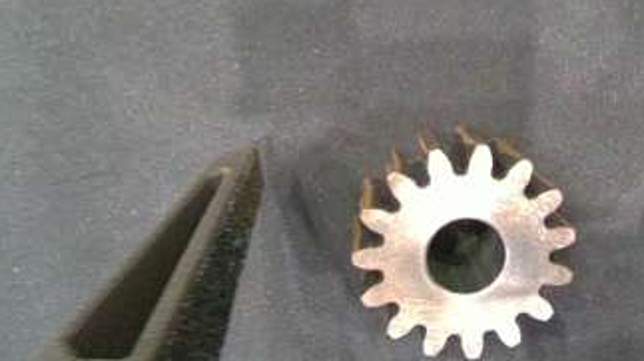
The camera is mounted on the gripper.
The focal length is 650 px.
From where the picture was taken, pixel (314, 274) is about six inches away.
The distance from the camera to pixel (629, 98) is five inches.
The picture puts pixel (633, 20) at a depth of five inches.
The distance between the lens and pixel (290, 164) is six inches.
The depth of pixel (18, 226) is six inches.
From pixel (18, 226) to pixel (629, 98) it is five inches.
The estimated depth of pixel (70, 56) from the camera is five inches.
